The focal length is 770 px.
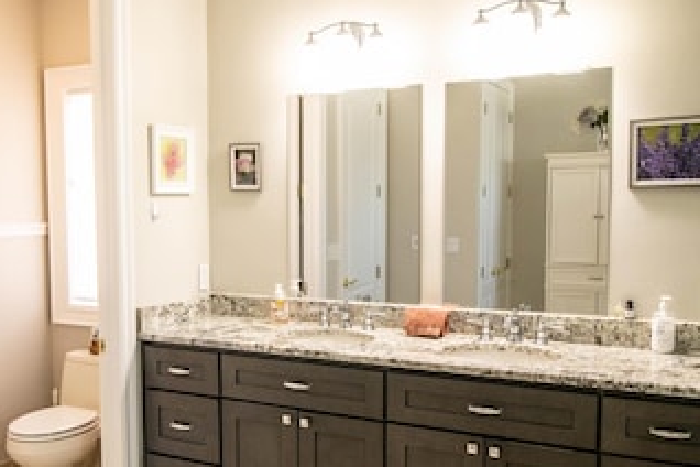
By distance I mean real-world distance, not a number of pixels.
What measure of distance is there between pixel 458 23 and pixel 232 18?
1048 mm

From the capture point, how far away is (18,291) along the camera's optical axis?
384 centimetres

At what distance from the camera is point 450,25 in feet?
10.6

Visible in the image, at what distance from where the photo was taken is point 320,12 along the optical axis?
3423 millimetres

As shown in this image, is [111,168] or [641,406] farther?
[111,168]

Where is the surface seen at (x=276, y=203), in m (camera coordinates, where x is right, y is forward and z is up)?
(-0.34, 3.52, 0.13)

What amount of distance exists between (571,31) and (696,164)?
0.66m

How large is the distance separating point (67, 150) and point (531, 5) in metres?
2.38

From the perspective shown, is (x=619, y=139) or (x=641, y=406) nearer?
(x=641, y=406)

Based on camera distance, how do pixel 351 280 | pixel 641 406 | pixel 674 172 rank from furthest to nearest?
pixel 351 280
pixel 674 172
pixel 641 406

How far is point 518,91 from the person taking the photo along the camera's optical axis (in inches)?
122

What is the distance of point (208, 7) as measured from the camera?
361 centimetres

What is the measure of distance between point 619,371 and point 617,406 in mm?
135

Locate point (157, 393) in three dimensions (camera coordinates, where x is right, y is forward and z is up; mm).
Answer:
(-808, 3121, -670)

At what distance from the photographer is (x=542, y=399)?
252cm

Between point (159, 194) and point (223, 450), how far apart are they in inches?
44.0

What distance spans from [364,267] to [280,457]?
2.96 ft

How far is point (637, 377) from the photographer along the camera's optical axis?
2.43 m

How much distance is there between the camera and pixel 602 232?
301cm

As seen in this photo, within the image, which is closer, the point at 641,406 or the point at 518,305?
the point at 641,406

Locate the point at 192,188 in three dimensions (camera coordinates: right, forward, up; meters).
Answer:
(-0.73, 3.50, 0.21)

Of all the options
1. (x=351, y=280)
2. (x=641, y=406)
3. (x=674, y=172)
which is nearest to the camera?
(x=641, y=406)

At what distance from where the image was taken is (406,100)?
3.30 meters
